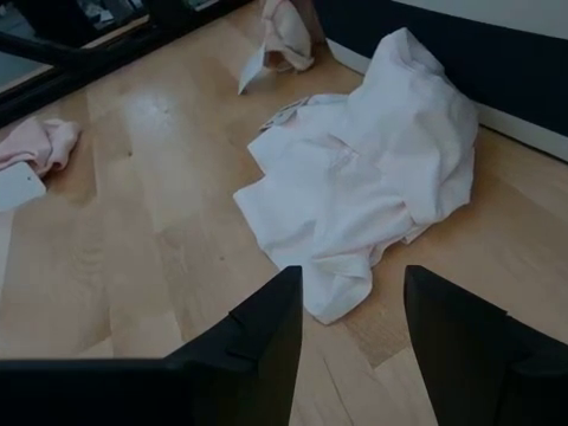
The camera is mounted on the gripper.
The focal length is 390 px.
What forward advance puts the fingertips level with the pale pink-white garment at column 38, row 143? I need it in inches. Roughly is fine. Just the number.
12
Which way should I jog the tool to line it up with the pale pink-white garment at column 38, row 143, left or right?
left
